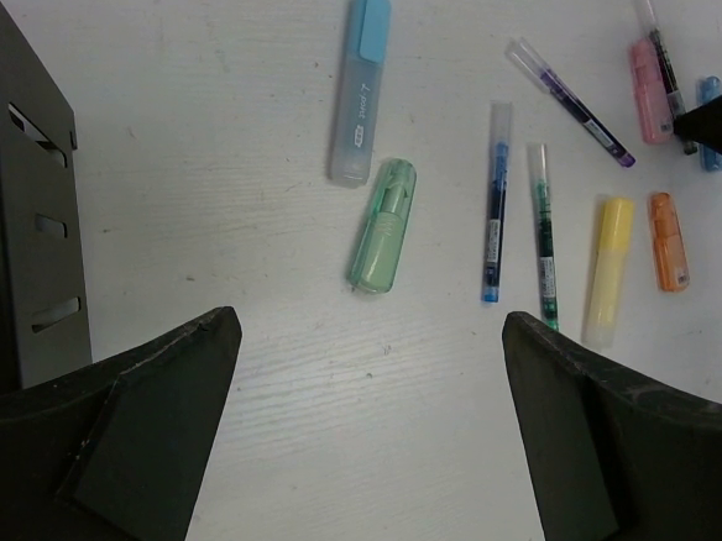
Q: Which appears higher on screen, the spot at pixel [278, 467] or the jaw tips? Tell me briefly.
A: In the image, the jaw tips appear higher than the spot at pixel [278, 467].
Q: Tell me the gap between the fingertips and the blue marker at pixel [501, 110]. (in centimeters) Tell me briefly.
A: Close to 25.2 cm.
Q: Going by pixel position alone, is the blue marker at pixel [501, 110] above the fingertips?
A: Yes.
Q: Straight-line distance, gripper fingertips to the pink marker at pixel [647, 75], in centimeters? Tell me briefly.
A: Around 37.4 cm, I'd say.
